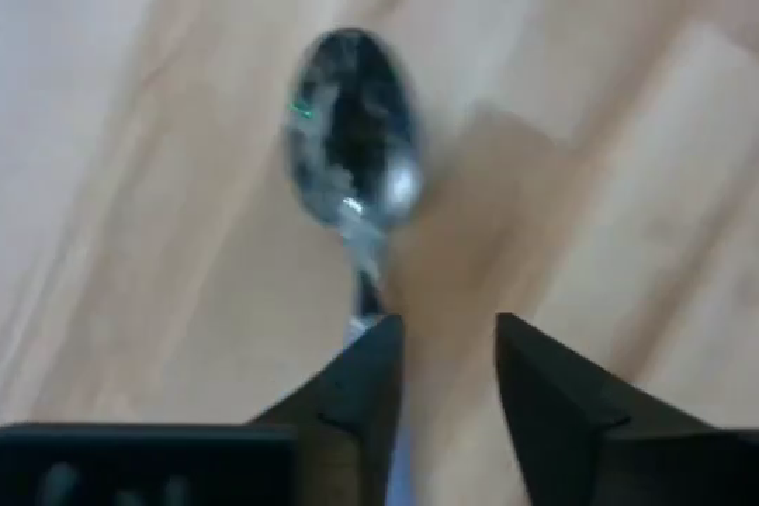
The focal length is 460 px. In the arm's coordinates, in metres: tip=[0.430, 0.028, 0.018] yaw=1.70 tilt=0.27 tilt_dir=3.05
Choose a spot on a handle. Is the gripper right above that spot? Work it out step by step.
Handle: pixel (368, 298)
Spot straight below the gripper: (444, 316)
Error right in the image: about -0.021 m
Error up in the image: about 0.007 m
Image right, in the arm's axes = (cos(yaw), sin(yaw)) = (cos(1.70), sin(1.70)) = (-0.129, 0.992)
Image up, in the arm's axes = (-sin(yaw), cos(yaw)) = (-0.992, -0.129)
Move = error right * image right + error up * image up = -0.021 * (-0.129, 0.992) + 0.007 * (-0.992, -0.129) = (-0.004, -0.022) m
Goal = tip + move = (0.430, 0.028) + (-0.004, -0.022) = (0.426, 0.006) m
Length of the move = sqrt((-0.004)^2 + (-0.022)^2) = 0.022 m
Lined up (within 0.02 m)? 0.022 >= 0.02, so no
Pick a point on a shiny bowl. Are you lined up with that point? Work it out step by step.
Shiny bowl: pixel (352, 127)
Spot straight below the gripper: (444, 316)
Error right in the image: about -0.024 m
Error up in the image: about 0.049 m
Image right, in the arm's axes = (cos(yaw), sin(yaw)) = (cos(1.70), sin(1.70)) = (-0.129, 0.992)
Image up, in the arm's axes = (-sin(yaw), cos(yaw)) = (-0.992, -0.129)
Move = error right * image right + error up * image up = -0.024 * (-0.129, 0.992) + 0.049 * (-0.992, -0.129) = (-0.046, -0.030) m
Goal = tip + move = (0.430, 0.028) + (-0.046, -0.030) = (0.384, -0.002) m
Length of the move = sqrt((-0.046)^2 + (-0.030)^2) = 0.055 m
Lined up (within 0.02 m)? 0.055 >= 0.02, so no
